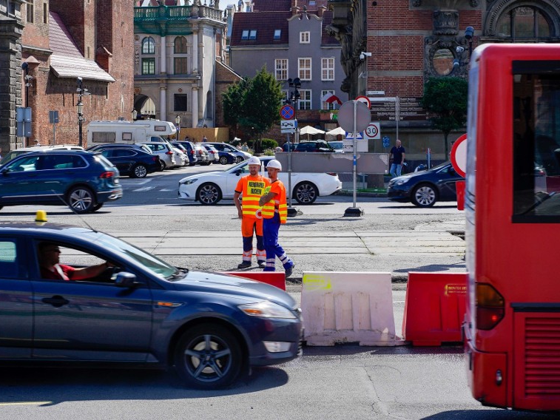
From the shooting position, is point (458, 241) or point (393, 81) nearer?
point (458, 241)

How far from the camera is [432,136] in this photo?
38536 mm

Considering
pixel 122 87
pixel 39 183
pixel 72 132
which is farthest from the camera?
pixel 122 87

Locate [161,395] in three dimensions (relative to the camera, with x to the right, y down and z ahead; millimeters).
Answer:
(-936, 1471, 7422)

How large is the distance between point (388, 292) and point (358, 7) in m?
40.2

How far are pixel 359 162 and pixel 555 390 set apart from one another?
16985mm

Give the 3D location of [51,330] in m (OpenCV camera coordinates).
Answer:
(-1.82, 0.96, 7.47)

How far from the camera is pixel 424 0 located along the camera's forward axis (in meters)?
37.4

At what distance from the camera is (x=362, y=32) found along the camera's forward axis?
41.7 m

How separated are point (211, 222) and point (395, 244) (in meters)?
5.50

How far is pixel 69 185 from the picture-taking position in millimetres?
24430

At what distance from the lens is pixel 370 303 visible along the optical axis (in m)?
9.33

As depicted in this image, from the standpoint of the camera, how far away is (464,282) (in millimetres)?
9188

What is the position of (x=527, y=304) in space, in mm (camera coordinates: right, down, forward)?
(1542, 587, 5833)

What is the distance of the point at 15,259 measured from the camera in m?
7.58

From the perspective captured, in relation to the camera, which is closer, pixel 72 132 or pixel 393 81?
pixel 393 81

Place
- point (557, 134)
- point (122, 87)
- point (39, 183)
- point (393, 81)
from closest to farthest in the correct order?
point (557, 134)
point (39, 183)
point (393, 81)
point (122, 87)

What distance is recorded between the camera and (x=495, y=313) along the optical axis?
19.2 feet

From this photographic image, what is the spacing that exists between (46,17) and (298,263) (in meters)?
50.4

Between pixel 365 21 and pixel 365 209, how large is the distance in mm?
16872

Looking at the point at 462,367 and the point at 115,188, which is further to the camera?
the point at 115,188

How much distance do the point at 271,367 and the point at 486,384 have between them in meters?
2.96

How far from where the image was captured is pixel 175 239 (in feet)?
58.6
